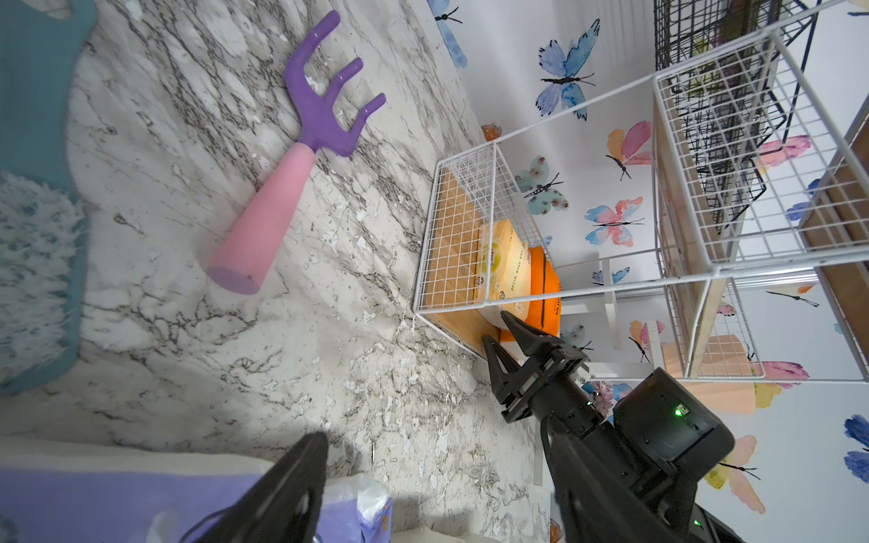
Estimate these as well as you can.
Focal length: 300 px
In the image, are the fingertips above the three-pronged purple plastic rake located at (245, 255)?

no

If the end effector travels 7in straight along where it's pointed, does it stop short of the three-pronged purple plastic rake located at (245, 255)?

no

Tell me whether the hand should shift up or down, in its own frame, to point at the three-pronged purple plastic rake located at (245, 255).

up

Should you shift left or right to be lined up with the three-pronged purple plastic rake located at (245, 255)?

left

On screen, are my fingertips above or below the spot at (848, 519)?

above

